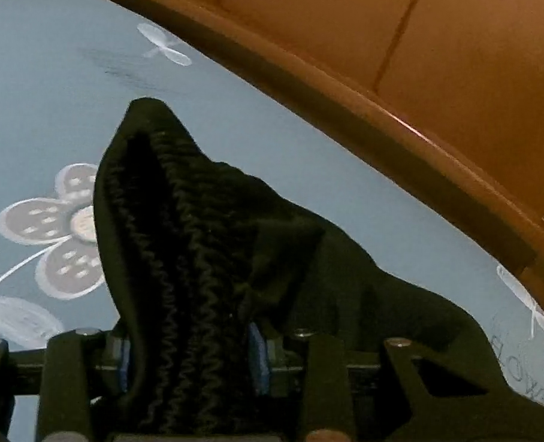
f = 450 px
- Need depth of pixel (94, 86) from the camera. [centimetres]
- 47.8 cm
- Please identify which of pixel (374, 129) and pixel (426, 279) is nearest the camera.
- pixel (426, 279)
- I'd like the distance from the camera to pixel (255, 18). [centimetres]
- 54.0 cm
